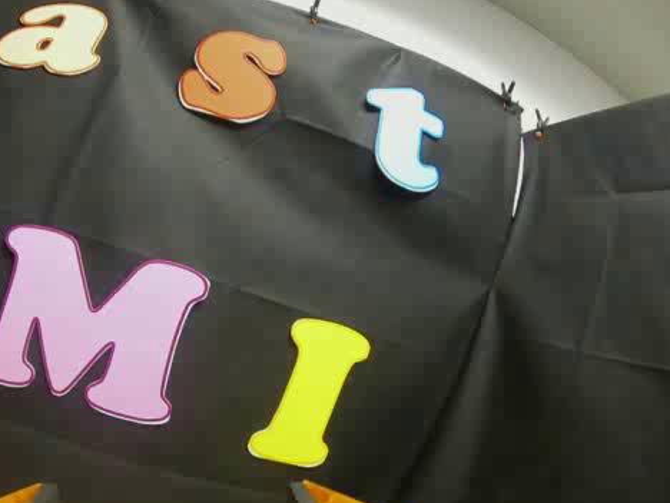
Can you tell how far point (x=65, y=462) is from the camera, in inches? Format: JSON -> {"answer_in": 24.1}
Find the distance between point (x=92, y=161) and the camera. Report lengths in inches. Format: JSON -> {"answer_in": 29.3}
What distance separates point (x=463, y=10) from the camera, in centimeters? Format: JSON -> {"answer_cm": 134.1}
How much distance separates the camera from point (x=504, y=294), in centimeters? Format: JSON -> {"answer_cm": 105.8}
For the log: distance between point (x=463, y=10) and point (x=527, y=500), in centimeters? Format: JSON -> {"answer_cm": 155.3}
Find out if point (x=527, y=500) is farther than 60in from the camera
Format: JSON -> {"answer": false}
